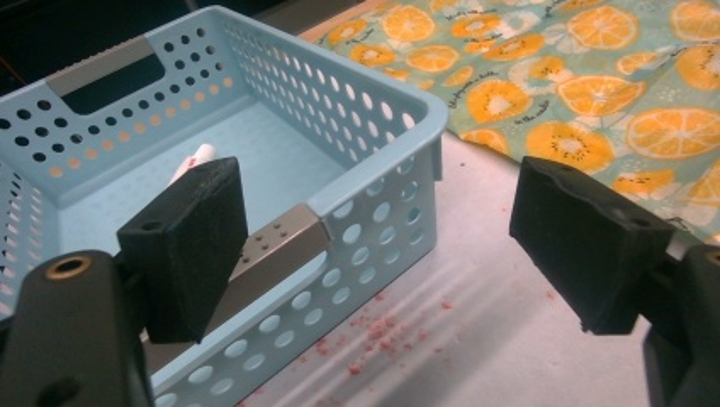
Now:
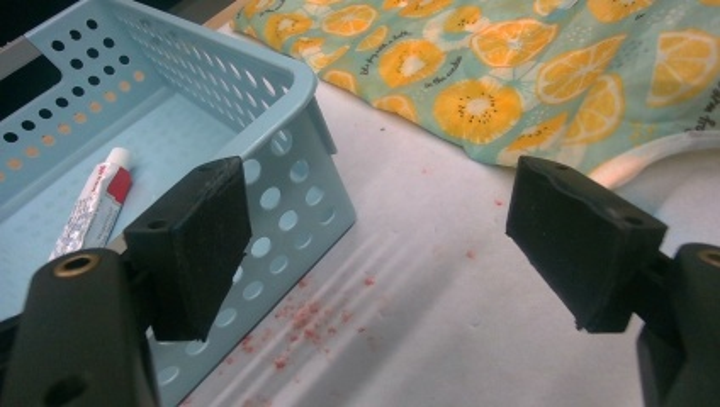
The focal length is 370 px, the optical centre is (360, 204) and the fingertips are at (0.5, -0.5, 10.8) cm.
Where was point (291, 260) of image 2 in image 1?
[377, 273]
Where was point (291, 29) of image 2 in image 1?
[376, 60]
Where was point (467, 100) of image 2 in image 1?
[559, 139]
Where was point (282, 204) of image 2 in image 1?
[388, 219]
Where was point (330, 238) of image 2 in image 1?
[411, 258]
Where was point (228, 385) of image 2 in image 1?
[300, 383]
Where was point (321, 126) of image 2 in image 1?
[437, 153]
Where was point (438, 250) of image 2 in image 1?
[518, 285]
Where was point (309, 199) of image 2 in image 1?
[408, 218]
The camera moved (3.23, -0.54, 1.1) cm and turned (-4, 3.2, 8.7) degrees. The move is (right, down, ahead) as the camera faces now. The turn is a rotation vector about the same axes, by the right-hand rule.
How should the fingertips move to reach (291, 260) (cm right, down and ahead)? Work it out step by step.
In image 1: (377, 273)
Lens distortion: small
Without the rotation = (377, 273) rotated by (4, -3.2, -8.7) degrees = (364, 245)
Parallax in x = 364 - 291 = 73 px
Pixels from centre = 364 - 360 = 4 px
Depth = (focal length * move right - pixels from centre * move ahead) / parallax = (370 * 3.23 - 4 * 1.1) / 73 = (1195.1 - 4.4) / 73 = 1190.7 / 73 = 16.3 cm
Right of the camera = (x - centre x) * depth / focal length = (291 - 360) * 16.3 / 370 = -3.0 cm
Down from the camera = (y - centre y) * depth / focal length = (260 - 204) * 16.3 / 370 = 2.5 cm
Offset = (right, down, depth) - fingertips = (-3.0, 2.5, 16.3) - (0.5, -0.5, 10.8) = (-3.5, 3.0, 5.5) cm
Between the fingers? no
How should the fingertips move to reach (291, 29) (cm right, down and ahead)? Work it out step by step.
In image 1: (376, 60)
Lens distortion: small
Without the rotation = (376, 60) rotated by (4, -3.2, -8.7) degrees = (331, 30)
Parallax in x = 331 - 291 = 40 px
Pixels from centre = 331 - 360 = -29 px
Depth = (focal length * move right - pixels from centre * move ahead) / parallax = (370 * 3.23 - (-29) * 1.1) / 40 = (1195.1 - (-31.9)) / 40 = 1227 / 40 = 30.7 cm
Right of the camera = (x - centre x) * depth / focal length = (291 - 360) * 30.7 / 370 = -5.7 cm
Down from the camera = (y - centre y) * depth / focal length = (29 - 204) * 30.7 / 370 = -14.5 cm
Offset = (right, down, depth) - fingertips = (-5.7, -14.5, 30.7) - (0.5, -0.5, 10.8) = (-6.2, -14.0, 19.9) cm
Between the fingers? no
